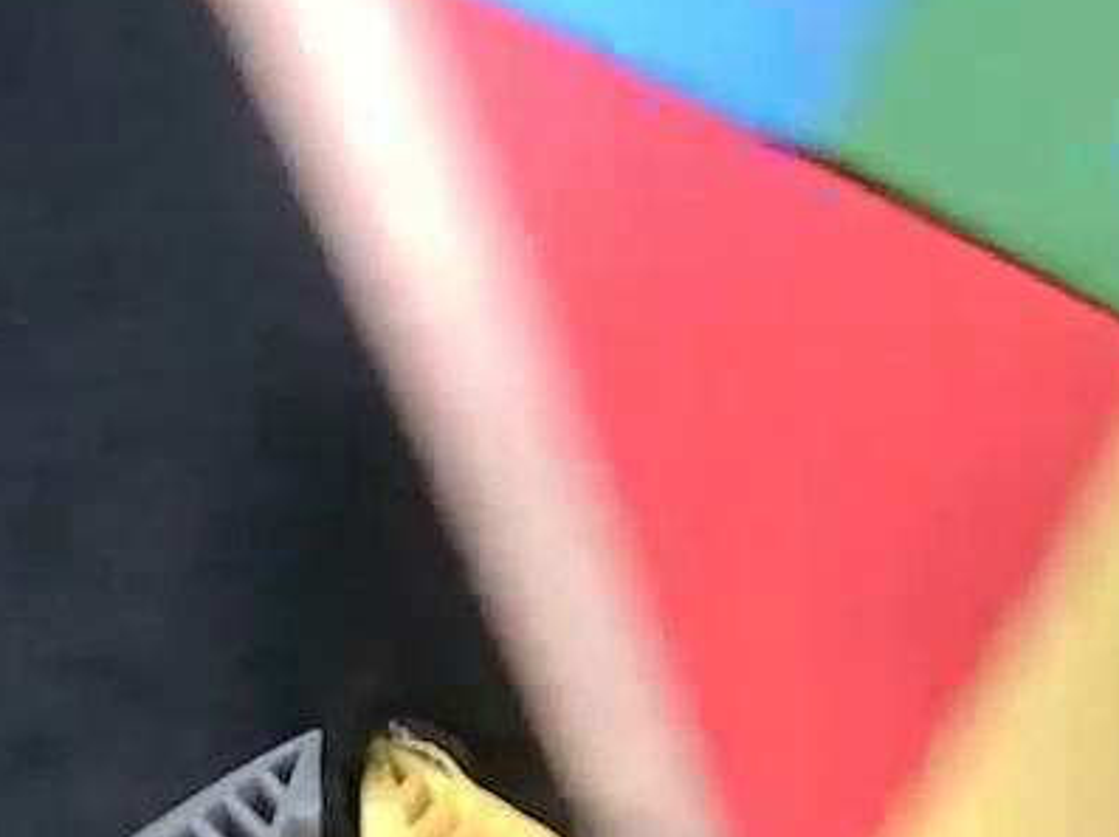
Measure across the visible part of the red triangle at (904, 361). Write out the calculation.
Actual span ~ 4.0 cm
Opposite edges: (612, 471), (1071, 299)
Span in the image = sqrt((1071 - 612)**2 + (471 - 299)**2) = 490 px
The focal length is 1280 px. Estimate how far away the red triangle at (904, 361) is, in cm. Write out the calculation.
Depth = focal length * actual span / span in the image = 1280 * 4.0 / 490 = 10.4 cm
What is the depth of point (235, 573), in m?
0.11
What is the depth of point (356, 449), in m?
0.11
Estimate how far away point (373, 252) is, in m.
0.11
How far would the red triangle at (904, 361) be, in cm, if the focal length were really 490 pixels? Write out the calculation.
Depth = focal length * actual span / span in the image = 490 * 4.0 / 490 = 4.0 cm
